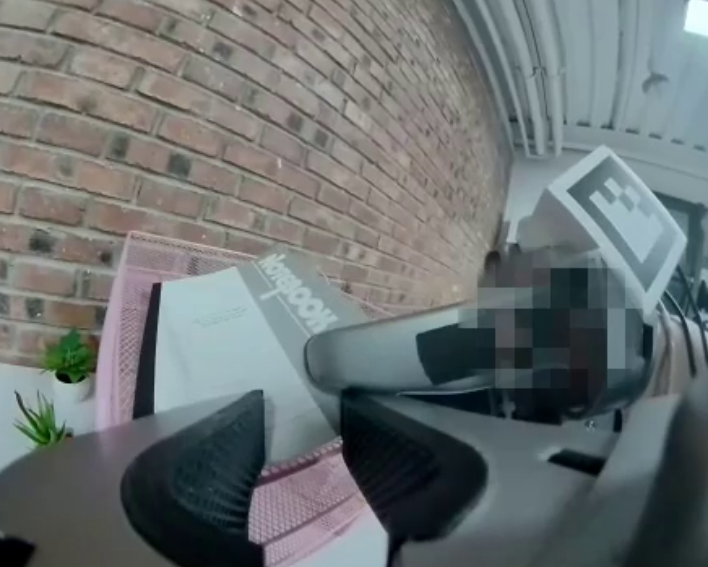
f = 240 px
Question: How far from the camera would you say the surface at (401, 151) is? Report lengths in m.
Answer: 0.750 m or so.

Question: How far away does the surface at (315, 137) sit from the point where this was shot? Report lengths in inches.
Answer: 19.6 in or so.

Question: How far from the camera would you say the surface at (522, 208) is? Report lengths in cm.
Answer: The depth is 215.0 cm.

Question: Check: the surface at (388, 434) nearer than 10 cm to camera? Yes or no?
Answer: yes

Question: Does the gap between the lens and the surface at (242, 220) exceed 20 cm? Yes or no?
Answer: yes

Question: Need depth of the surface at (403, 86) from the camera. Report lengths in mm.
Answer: Roughly 673 mm from the viewpoint.

